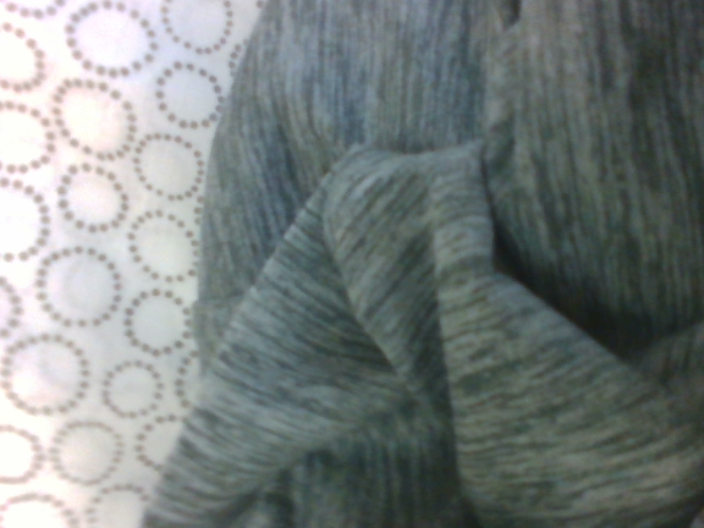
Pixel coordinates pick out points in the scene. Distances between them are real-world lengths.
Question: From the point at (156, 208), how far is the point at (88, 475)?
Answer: 54mm.

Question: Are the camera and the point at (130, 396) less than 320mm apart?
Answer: Yes.

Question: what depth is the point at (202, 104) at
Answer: 170mm.

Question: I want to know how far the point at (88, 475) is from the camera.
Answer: 173mm.

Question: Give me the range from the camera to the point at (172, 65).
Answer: 169mm.

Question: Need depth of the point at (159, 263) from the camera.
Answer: 171mm.

